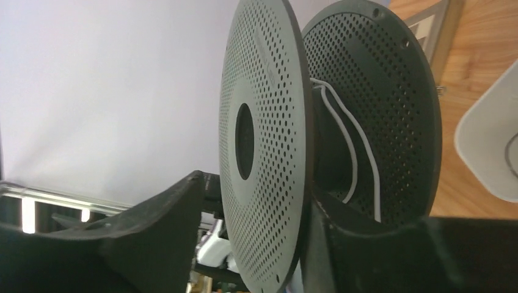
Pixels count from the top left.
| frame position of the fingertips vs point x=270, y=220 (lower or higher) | higher |
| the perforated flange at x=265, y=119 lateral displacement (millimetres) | right by 11 |
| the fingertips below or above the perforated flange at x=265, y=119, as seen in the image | below |
